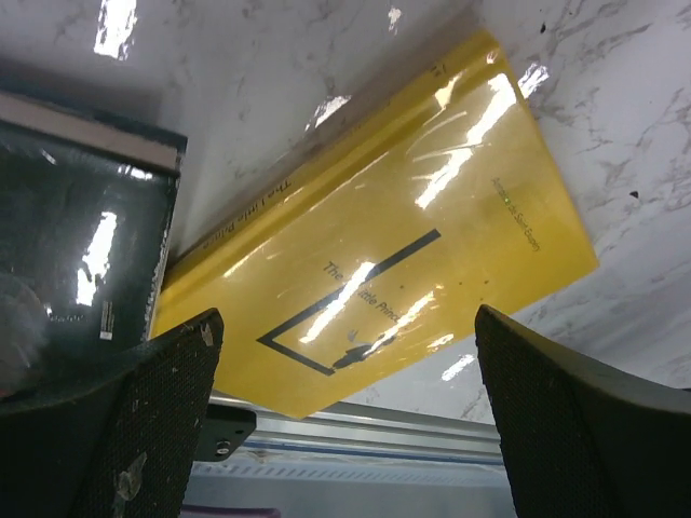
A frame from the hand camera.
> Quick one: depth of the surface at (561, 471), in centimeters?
8.6 cm
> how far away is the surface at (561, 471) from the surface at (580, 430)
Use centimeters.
1.4 cm
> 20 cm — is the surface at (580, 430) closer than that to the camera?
yes
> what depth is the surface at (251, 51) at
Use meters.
0.133 m
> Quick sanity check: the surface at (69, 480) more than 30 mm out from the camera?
yes
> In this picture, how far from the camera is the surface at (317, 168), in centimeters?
15.8 cm
